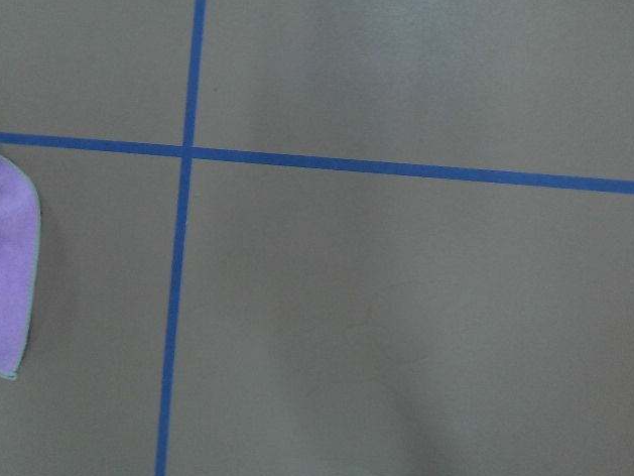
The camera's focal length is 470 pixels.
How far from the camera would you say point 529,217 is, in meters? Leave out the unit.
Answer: 0.375
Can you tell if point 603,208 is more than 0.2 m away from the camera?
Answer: yep
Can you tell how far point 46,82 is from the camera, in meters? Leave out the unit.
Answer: 0.431
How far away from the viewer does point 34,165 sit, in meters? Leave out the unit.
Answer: 0.435
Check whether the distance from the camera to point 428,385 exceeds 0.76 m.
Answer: nope
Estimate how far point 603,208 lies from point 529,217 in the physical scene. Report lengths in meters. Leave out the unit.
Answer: 0.056
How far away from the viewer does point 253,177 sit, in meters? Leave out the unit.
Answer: 0.406
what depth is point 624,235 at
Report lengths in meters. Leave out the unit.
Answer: 0.365
